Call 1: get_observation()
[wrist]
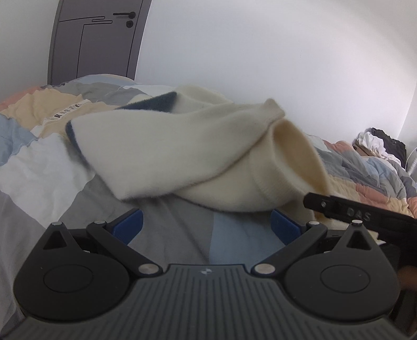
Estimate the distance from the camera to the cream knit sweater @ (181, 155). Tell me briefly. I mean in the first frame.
Roughly 10.3 in from the viewpoint.
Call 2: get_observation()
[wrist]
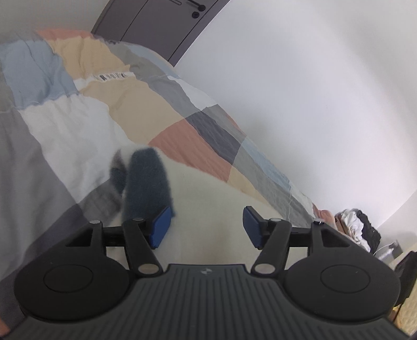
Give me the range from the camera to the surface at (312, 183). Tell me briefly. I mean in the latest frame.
That's 48.1 in.
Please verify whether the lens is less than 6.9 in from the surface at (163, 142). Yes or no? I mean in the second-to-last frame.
no
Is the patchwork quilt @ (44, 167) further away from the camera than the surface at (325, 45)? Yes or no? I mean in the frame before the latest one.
no
